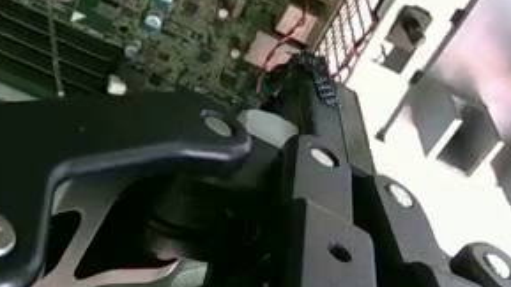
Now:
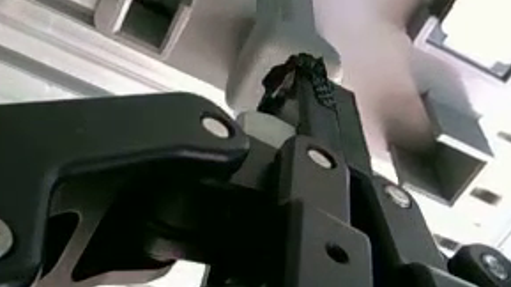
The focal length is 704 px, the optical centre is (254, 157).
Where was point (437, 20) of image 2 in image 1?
out of view
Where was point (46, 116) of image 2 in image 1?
on the gripper
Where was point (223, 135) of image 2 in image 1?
on the gripper
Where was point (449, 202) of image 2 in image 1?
out of view
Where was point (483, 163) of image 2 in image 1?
out of view
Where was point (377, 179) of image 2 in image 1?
on the gripper
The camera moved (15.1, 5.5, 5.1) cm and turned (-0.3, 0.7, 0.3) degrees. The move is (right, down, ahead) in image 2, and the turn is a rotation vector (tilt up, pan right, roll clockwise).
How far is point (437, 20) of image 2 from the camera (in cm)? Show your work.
In image 1: out of view, so can't triangulate
Depth by eye ≈ 33.4 cm
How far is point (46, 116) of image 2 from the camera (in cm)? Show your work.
In image 1: it moves with the camera, so can't triangulate
Depth by eye ≈ 10.0 cm
